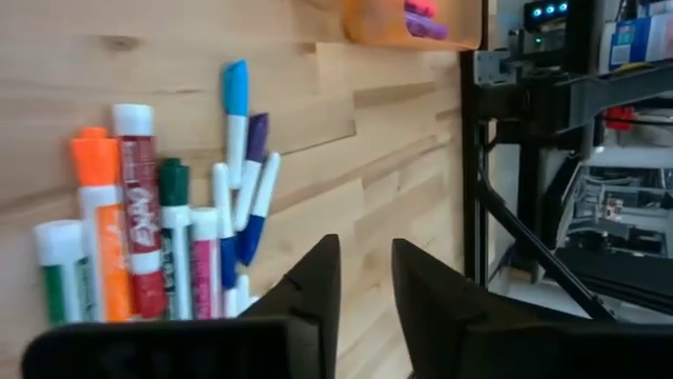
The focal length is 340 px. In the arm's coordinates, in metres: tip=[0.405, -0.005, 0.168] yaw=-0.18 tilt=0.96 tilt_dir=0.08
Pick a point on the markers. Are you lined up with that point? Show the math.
Markers: pixel (168, 227)
Going straight down, the gripper lands at: (158, 208)
Error right in the picture ~ 0.005 m
Error up in the picture ~ -0.012 m
Picture right, in the arm's axes = (cos(yaw), sin(yaw)) = (cos(-0.18), sin(-0.18)) = (0.984, -0.179)
Picture up, in the arm's axes = (-sin(yaw), cos(yaw)) = (0.179, 0.984)
Move = error right * picture right + error up * picture up = 0.005 * (0.984, -0.179) + (-0.012) * (0.179, 0.984) = (0.003, -0.013) m
Target = tip + move = (0.405, -0.005) + (0.003, -0.013) = (0.408, -0.018) m
Length of the move = sqrt(0.003**2 + (-0.013)**2) = 0.013 m
Lined up (within 0.02 m)? 0.013 < 0.02, so yes
